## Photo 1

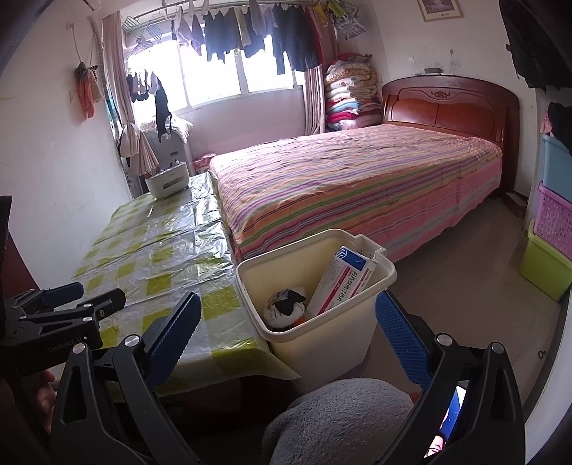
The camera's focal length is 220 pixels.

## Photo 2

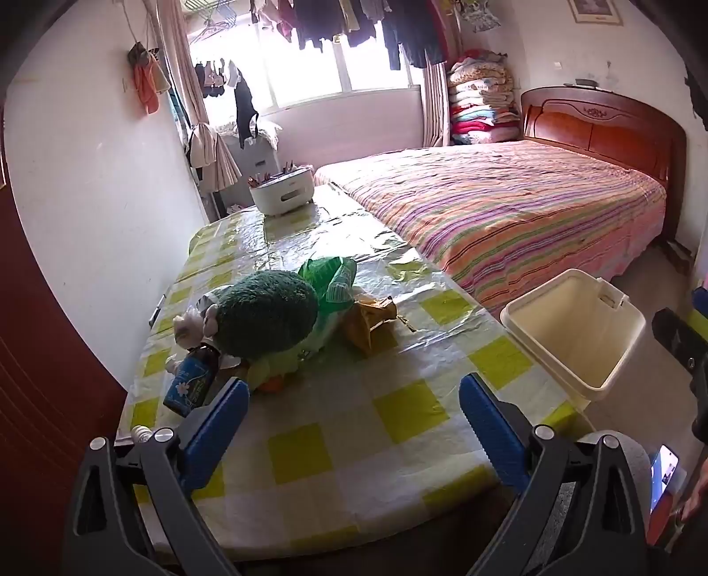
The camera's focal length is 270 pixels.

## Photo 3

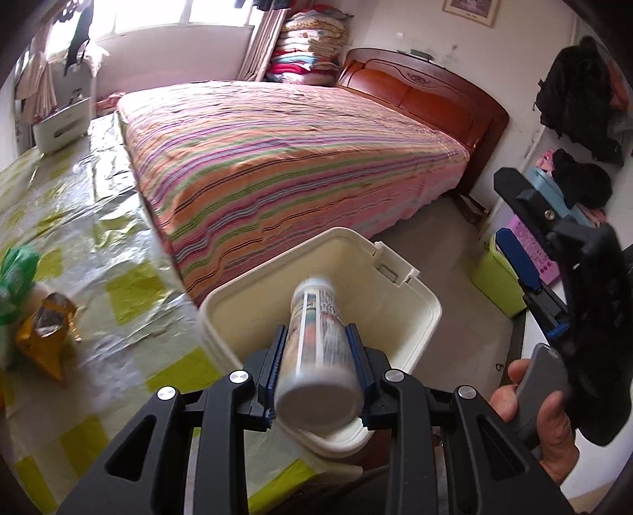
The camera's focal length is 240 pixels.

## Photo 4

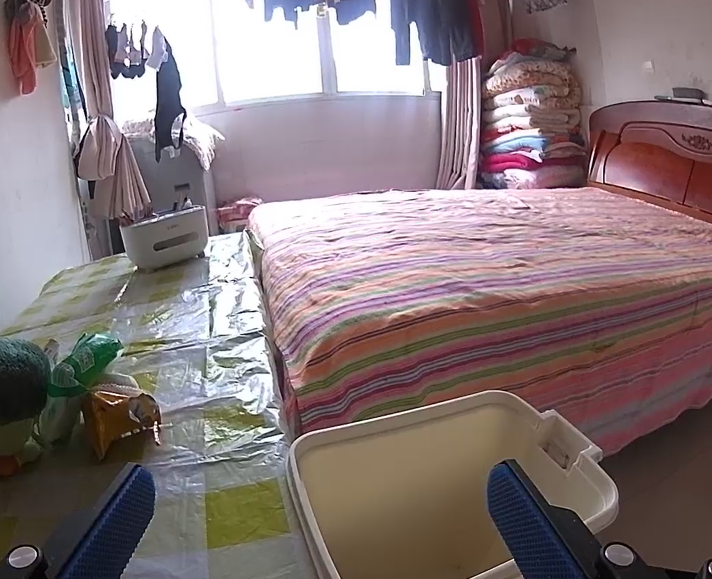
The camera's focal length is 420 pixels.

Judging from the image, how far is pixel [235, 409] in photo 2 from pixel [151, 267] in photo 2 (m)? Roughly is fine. about 0.99 m
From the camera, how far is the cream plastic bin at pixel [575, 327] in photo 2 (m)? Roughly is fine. about 0.36 m
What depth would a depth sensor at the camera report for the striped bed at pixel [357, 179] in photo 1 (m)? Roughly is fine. about 0.65 m
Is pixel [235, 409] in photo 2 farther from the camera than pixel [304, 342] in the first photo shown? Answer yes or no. no
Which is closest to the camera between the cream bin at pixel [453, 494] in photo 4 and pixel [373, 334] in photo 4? the cream bin at pixel [453, 494] in photo 4
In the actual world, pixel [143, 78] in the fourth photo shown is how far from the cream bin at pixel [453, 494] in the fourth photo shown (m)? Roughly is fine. about 2.47 m
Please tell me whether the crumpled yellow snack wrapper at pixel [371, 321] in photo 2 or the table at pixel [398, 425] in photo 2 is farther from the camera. the crumpled yellow snack wrapper
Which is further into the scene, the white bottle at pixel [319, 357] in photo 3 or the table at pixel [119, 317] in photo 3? the table
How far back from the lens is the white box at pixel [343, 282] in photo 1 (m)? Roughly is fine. about 0.34 m
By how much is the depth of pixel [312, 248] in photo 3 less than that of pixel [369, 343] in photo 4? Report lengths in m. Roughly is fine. 0.24 m
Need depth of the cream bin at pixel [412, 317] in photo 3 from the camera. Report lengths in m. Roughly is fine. about 0.28 m
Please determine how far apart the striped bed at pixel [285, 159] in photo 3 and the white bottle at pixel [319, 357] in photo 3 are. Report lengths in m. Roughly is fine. about 0.42 m
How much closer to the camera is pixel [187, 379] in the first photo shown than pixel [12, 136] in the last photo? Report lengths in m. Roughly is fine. 0.77 m
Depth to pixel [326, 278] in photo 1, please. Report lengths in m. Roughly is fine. about 0.37 m
